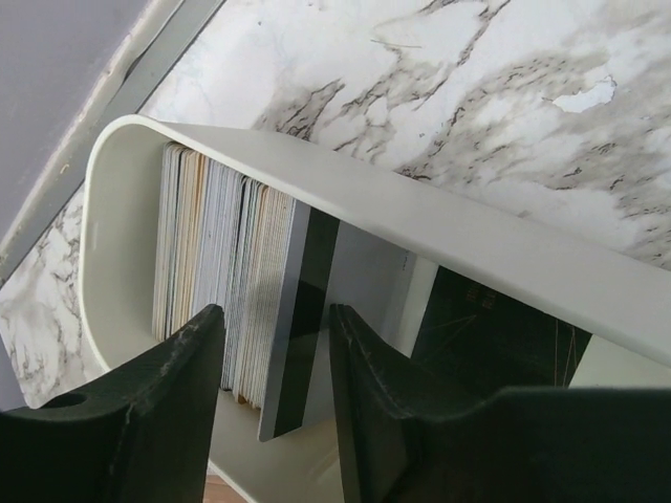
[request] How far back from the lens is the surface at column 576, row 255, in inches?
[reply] 5.1 inches
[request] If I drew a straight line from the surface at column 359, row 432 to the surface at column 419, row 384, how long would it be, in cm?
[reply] 1.4 centimeters
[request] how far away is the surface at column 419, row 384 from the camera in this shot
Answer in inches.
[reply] 3.3 inches
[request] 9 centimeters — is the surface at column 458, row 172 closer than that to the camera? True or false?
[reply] False
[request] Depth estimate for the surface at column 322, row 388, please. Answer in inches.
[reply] 6.3 inches
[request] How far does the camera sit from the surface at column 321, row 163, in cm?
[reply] 15.7 centimeters
